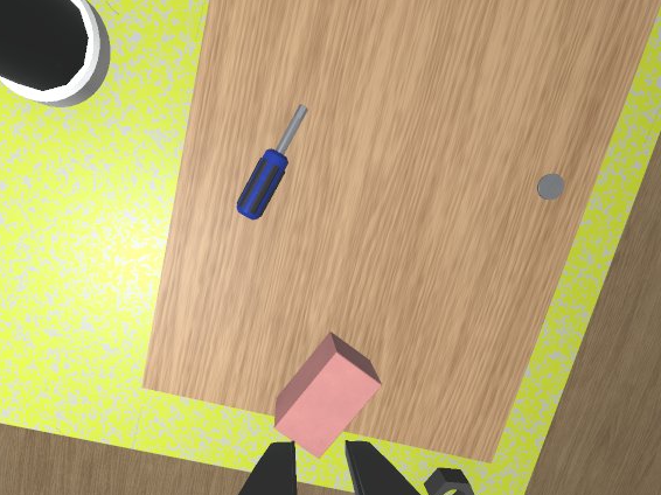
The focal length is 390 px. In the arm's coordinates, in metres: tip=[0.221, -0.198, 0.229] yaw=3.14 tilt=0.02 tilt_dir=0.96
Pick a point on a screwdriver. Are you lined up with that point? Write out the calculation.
Screwdriver: at (268, 173)
Where the gripper would land: (300, 288)
Offset right in the image ≈ -0.026 m
Offset up in the image ≈ 0.097 m
Image right, in the arm's axes = (cos(yaw), sin(yaw)) = (cos(3.14), sin(3.14)) = (-1.000, 0.002)
Image up, in the arm's axes = (-sin(yaw), cos(yaw)) = (-0.002, -1.000)
Move = offset right · image right + offset up · image up = -0.026 · (-1.000, 0.002) + 0.097 · (-0.002, -1.000) = (0.026, -0.097) m
New position = tip + move = (0.221, -0.198) + (0.026, -0.097) = (0.247, -0.295) m
Length of the move = √(0.026² + (-0.097)²) = 0.100 m
Lined up (within 0.02 m)? 0.100 ≥ 0.02, so no
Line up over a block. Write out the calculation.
Block: at (325, 395)
Where the gripper would land: (300, 288)
Offset right in the image ≈ 0.018 m
Offset up in the image ≈ -0.076 m
Image right, in the arm's axes = (cos(yaw), sin(yaw)) = (cos(3.14), sin(3.14)) = (-1.000, 0.002)
Image up, in the arm's axes = (-sin(yaw), cos(yaw)) = (-0.002, -1.000)
Move = offset right · image right + offset up · image up = 0.018 · (-1.000, 0.002) + (-0.076) · (-0.002, -1.000) = (-0.018, 0.076) m
New position = tip + move = (0.221, -0.198) + (-0.018, 0.076) = (0.203, -0.122) m
Length of the move = √((-0.018)² + 0.076²) = 0.078 m
Lined up to begin with (within 0.02 m)? 0.078 ≥ 0.02, so no
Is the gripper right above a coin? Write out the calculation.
Coin: at (550, 187)
Where the gripper would land: (300, 288)
Offset right in the image ≈ 0.209 m
Offset up in the image ≈ 0.084 m
Image right, in the arm's axes = (cos(yaw), sin(yaw)) = (cos(3.14), sin(3.14)) = (-1.000, 0.002)
Image up, in the arm's axes = (-sin(yaw), cos(yaw)) = (-0.002, -1.000)
Move = offset right · image right + offset up · image up = 0.209 · (-1.000, 0.002) + 0.084 · (-0.002, -1.000) = (-0.209, -0.084) m
New position = tip + move = (0.221, -0.198) + (-0.209, -0.084) = (0.012, -0.282) m
Length of the move = √((-0.209)² + (-0.084)²) = 0.225 m
Lined up (within 0.02 m)? 0.225 ≥ 0.02, so no
